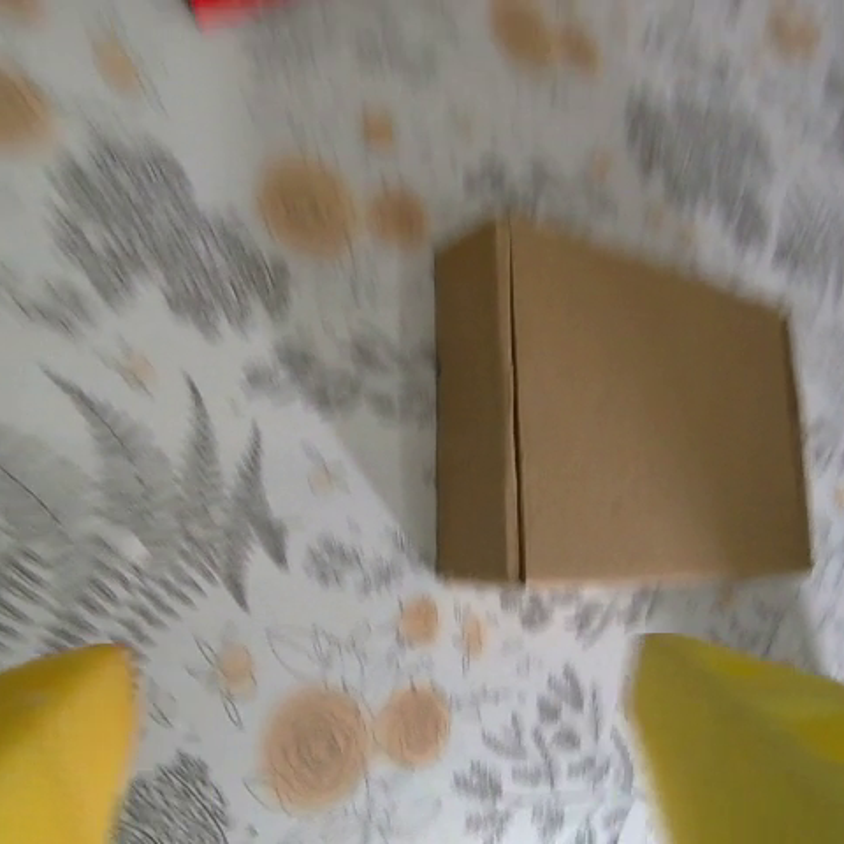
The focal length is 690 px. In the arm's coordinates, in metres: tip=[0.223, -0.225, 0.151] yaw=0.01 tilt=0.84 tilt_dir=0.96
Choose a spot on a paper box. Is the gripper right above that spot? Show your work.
Paper box: pixel (628, 440)
Spot straight below the gripper: (134, 615)
Gap right in the image ≈ 0.178 m
Gap up in the image ≈ 0.062 m
Image right, in the arm's axes = (cos(yaw), sin(yaw)) = (cos(0.01), sin(0.01)) = (1.000, 0.010)
Image up, in the arm's axes = (-sin(yaw), cos(yaw)) = (-0.010, 1.000)
Move = gap right × image right + gap up × image up = 0.178 × (1.000, 0.010) + 0.062 × (-0.010, 1.000) = (0.177, 0.064) m
Goal = tip + move = (0.223, -0.225) + (0.177, 0.064) = (0.400, -0.161) m
Distance to move = √(0.177² + 0.064²) = 0.188 m
Lined up (within 0.02 m)? 0.188 ≥ 0.02, so no
